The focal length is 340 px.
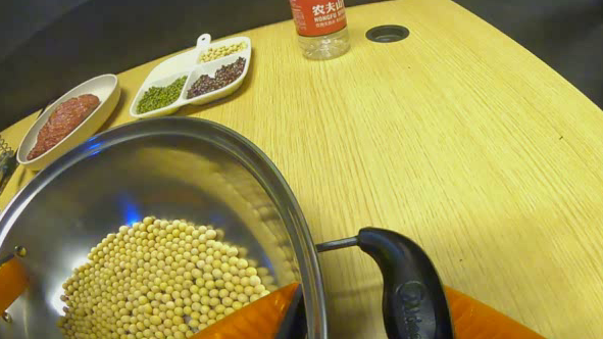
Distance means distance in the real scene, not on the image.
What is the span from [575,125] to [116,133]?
13.86 inches

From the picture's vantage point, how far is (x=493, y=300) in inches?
5.26

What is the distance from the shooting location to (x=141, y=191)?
223mm

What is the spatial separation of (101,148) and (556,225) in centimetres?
30.7

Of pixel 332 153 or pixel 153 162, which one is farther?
pixel 332 153

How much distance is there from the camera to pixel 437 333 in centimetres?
8.8

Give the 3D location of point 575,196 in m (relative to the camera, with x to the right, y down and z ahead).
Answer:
(0.172, 0.023, 0.155)

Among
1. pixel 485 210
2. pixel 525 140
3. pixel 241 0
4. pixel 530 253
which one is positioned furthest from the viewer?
pixel 241 0

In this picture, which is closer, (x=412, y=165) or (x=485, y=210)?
(x=485, y=210)

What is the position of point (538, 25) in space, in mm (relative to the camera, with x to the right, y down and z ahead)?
(407, -290, 413)

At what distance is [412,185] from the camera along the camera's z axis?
20.2 cm

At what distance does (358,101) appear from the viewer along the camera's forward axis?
0.928 ft

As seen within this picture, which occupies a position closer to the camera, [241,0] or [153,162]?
[153,162]

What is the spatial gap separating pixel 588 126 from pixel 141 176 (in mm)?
349

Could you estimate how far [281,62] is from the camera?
1.247 feet

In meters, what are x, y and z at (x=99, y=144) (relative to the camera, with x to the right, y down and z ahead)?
(-0.151, -0.018, 0.210)

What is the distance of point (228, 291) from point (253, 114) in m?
0.192

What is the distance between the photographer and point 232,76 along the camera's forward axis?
0.355 m

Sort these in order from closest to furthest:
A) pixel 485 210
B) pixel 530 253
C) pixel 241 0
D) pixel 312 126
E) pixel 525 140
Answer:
pixel 530 253, pixel 485 210, pixel 525 140, pixel 312 126, pixel 241 0

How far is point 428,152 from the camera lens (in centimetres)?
21.9

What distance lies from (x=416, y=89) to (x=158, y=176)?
23.0 centimetres

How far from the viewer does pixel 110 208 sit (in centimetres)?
22.7

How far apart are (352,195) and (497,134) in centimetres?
12.2
